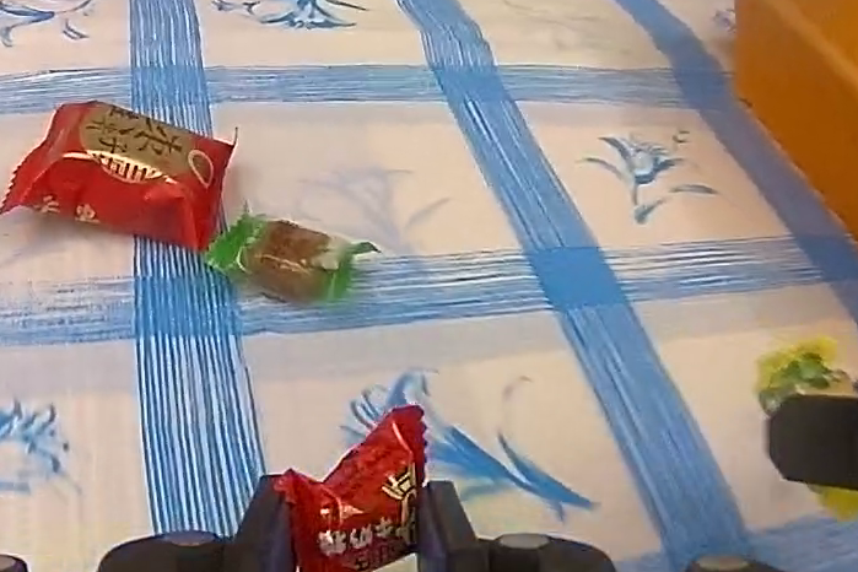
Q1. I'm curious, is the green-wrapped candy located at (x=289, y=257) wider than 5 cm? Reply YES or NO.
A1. NO.

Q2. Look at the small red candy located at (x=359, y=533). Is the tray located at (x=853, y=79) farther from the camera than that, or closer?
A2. Farther.

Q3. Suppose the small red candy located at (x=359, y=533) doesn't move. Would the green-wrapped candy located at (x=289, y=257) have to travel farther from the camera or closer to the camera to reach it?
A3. Closer.

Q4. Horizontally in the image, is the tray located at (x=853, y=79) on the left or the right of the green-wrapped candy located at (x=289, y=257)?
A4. Right.

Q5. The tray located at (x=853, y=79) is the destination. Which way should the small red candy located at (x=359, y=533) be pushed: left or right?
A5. Right.

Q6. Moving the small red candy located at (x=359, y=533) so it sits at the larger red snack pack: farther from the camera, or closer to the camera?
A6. Farther.

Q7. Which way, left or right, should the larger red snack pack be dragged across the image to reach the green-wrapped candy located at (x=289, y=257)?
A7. Right.

